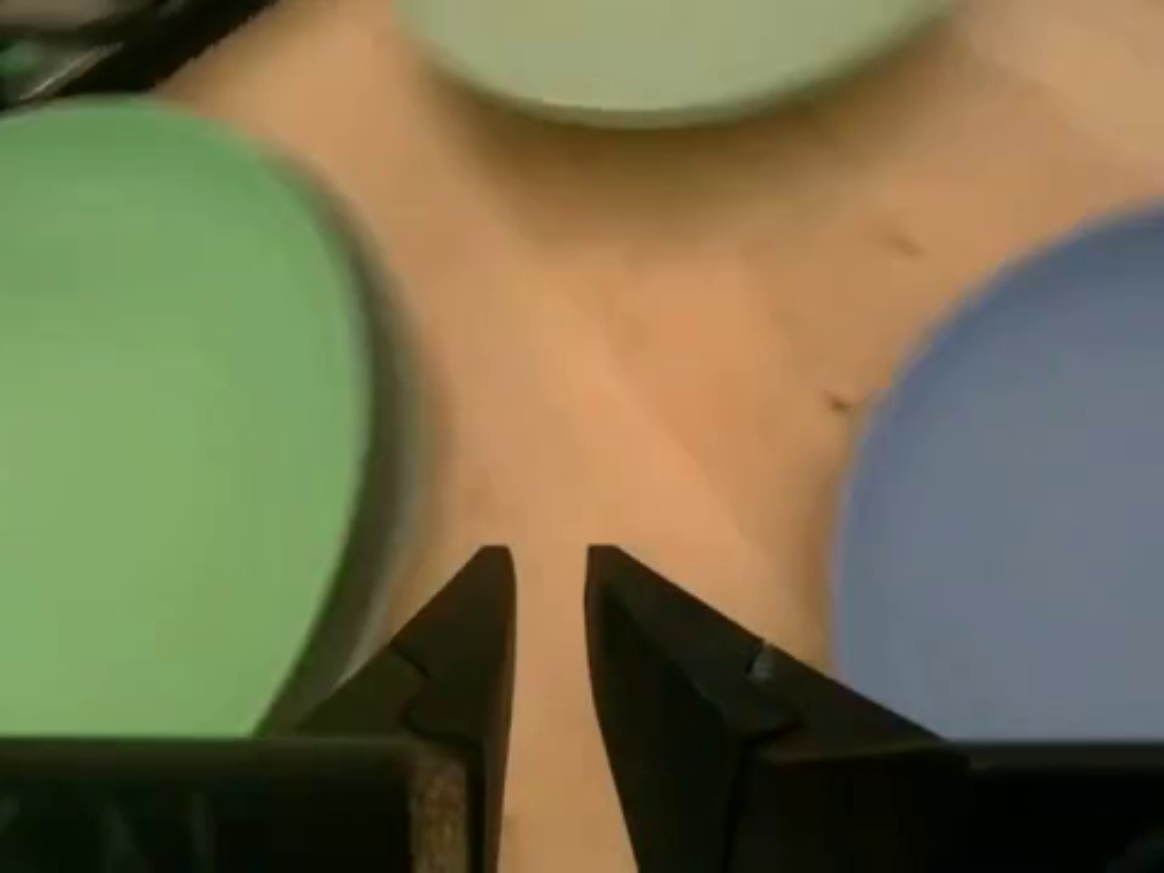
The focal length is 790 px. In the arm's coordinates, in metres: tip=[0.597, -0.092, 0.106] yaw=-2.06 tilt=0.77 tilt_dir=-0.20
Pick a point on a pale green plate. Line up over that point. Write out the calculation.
Pale green plate: at (32, 398)
Going straight down, the gripper lands at: (619, 650)
Error right in the picture ≈ -0.161 m
Error up in the picture ≈ 0.073 m
Picture right, in the arm's axes = (cos(yaw), sin(yaw)) = (cos(-2.06), sin(-2.06)) = (-0.470, -0.883)
Picture up, in the arm's axes = (-sin(yaw), cos(yaw)) = (0.883, -0.470)
Move = error right × picture right + error up × picture up = -0.161 × (-0.470, -0.883) + 0.073 × (0.883, -0.470) = (0.140, 0.108) m
New position = tip + move = (0.597, -0.092) + (0.140, 0.108) = (0.737, 0.016) m
Distance to move = √(0.140² + 0.108²) = 0.177 m
Lined up already (within 0.02 m)? 0.177 ≥ 0.02, so no
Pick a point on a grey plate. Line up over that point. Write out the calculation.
Grey plate: at (1039, 529)
Going straight down, the gripper lands at: (619, 650)
Error right in the picture ≈ 0.099 m
Error up in the picture ≈ 0.024 m
Picture right, in the arm's axes = (cos(yaw), sin(yaw)) = (cos(-2.06), sin(-2.06)) = (-0.470, -0.883)
Picture up, in the arm's axes = (-sin(yaw), cos(yaw)) = (0.883, -0.470)
Move = error right × picture right + error up × picture up = 0.099 × (-0.470, -0.883) + 0.024 × (0.883, -0.470) = (-0.025, -0.099) m
New position = tip + move = (0.597, -0.092) + (-0.025, -0.099) = (0.572, -0.191) m
Distance to move = √((-0.025)² + (-0.099)²) = 0.102 m
Lined up already (within 0.02 m)? 0.102 ≥ 0.02, so no
